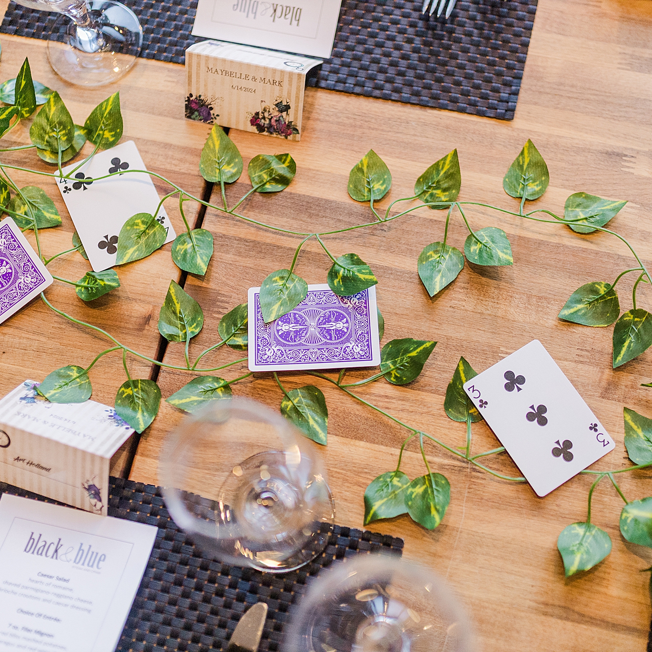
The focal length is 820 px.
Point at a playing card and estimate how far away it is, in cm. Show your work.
Location: (538, 418)
Edges: (497, 363), (579, 469)
Apparent size = sqrt((579 - 497)^2 + (469 - 363)^2) = 134 px
True size ≈ 8.8 cm
Depth = focal length * true size / apparent size = 820 * 8.8 / 134 = 53.9 cm
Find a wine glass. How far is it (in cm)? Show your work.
Location: (248, 485)
Edges: (183, 423), (316, 554)
Apparent size = sqrt((316 - 183)^2 + (554 - 423)^2) = 187 px
True size ≈ 10.7 cm
Depth = focal length * true size / apparent size = 820 * 10.7 / 187 = 46.9 cm
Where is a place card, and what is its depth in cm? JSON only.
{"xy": [52, 446], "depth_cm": 50.7}
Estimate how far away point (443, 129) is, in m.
0.605
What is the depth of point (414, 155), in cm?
60.1
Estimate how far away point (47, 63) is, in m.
0.635
